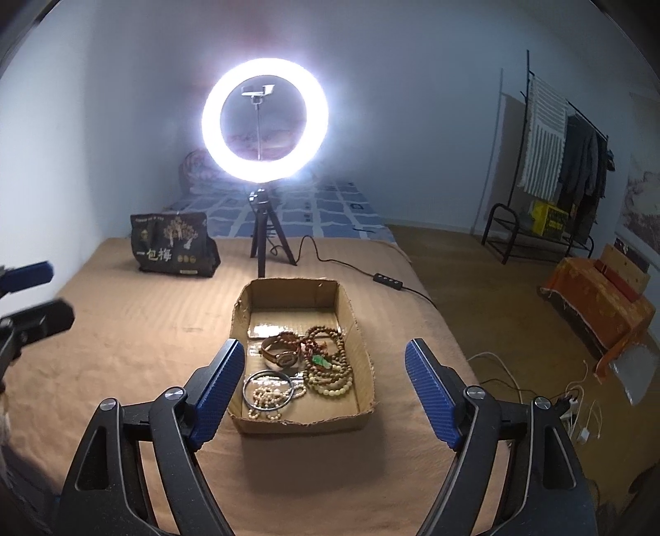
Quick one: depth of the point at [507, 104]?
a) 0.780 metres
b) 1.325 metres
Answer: b
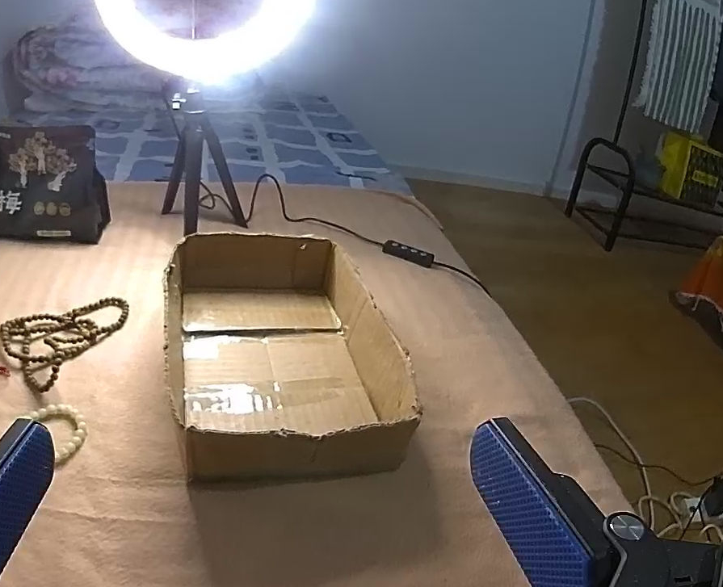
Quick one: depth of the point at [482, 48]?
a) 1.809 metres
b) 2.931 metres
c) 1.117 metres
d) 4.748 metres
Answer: a
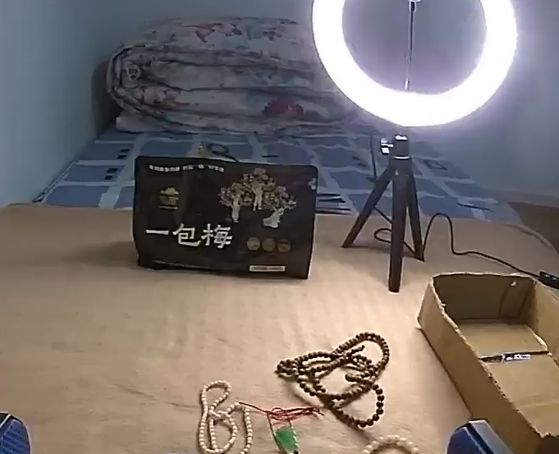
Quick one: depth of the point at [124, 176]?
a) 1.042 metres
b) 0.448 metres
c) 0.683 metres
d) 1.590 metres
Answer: a
